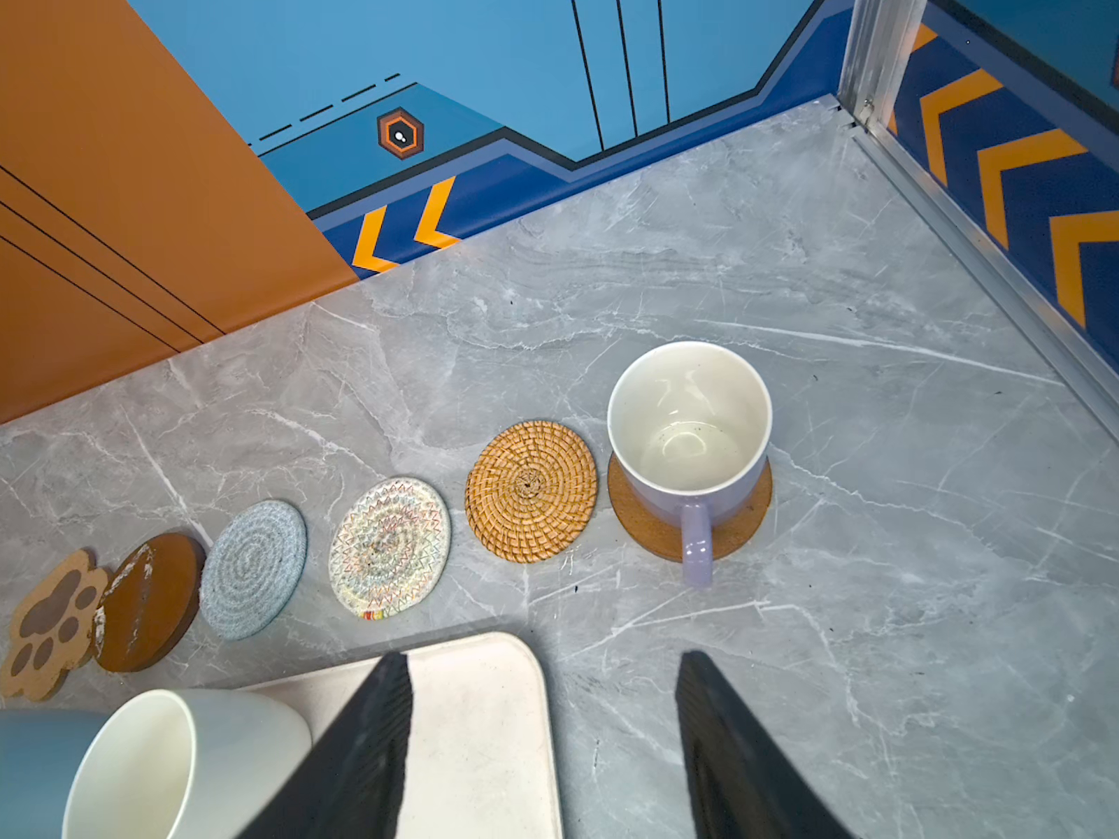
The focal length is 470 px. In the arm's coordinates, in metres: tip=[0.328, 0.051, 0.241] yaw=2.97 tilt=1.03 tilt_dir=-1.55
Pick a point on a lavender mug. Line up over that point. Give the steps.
Lavender mug: at (690, 403)
Where the gripper would land: (660, 691)
Gap right in the picture ≈ 0.044 m
Gap up in the picture ≈ 0.153 m
Picture right, in the arm's axes = (cos(yaw), sin(yaw)) = (cos(2.97), sin(2.97)) = (-0.985, 0.171)
Picture up, in the arm's axes = (-sin(yaw), cos(yaw)) = (-0.171, -0.985)
Move = gap right × picture right + gap up × picture up = 0.044 × (-0.985, 0.171) + 0.153 × (-0.171, -0.985) = (-0.070, -0.143) m
Goal = tip + move = (0.328, 0.051) + (-0.070, -0.143) = (0.258, -0.092) m
Length of the move = √((-0.070)² + (-0.143)²) = 0.159 m
Lined up to begin with (within 0.02 m)? 0.159 ≥ 0.02, so no
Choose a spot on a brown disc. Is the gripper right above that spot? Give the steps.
Brown disc: at (532, 484)
Where the gripper would land: (660, 691)
Gap right in the picture ≈ -0.081 m
Gap up in the picture ≈ 0.131 m
Picture right, in the arm's axes = (cos(yaw), sin(yaw)) = (cos(2.97), sin(2.97)) = (-0.985, 0.171)
Picture up, in the arm's axes = (-sin(yaw), cos(yaw)) = (-0.171, -0.985)
Move = gap right × picture right + gap up × picture up = -0.081 × (-0.985, 0.171) + 0.131 × (-0.171, -0.985) = (0.057, -0.143) m
Goal = tip + move = (0.328, 0.051) + (0.057, -0.143) = (0.385, -0.092) m
Length of the move = √(0.057² + (-0.143)²) = 0.154 m
Lined up (within 0.02 m)? 0.154 ≥ 0.02, so no
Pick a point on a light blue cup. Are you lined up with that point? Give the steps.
Light blue cup: at (5, 749)
Where the gripper would land: (660, 691)
Gap right in the picture ≈ -0.365 m
Gap up in the picture ≈ -0.026 m
Picture right, in the arm's axes = (cos(yaw), sin(yaw)) = (cos(2.97), sin(2.97)) = (-0.985, 0.171)
Picture up, in the arm's axes = (-sin(yaw), cos(yaw)) = (-0.171, -0.985)
Move = gap right × picture right + gap up × picture up = -0.365 × (-0.985, 0.171) + (-0.026) × (-0.171, -0.985) = (0.364, -0.037) m
Goal = tip + move = (0.328, 0.051) + (0.364, -0.037) = (0.692, 0.014) m
Length of the move = √(0.364² + (-0.037)²) = 0.366 m
Lined up (within 0.02 m)? 0.366 ≥ 0.02, so no
